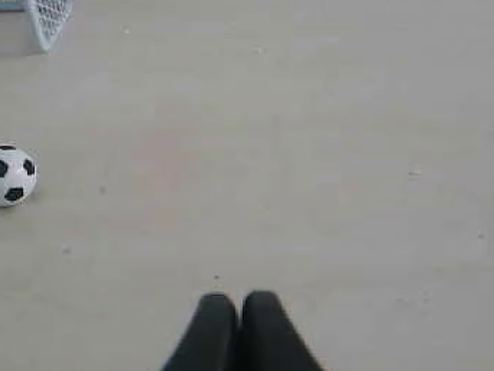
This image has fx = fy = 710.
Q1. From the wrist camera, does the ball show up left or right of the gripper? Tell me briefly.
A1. Left, as far as I can tell.

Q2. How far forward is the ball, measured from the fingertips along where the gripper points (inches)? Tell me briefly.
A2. Looks like 10.8 in.

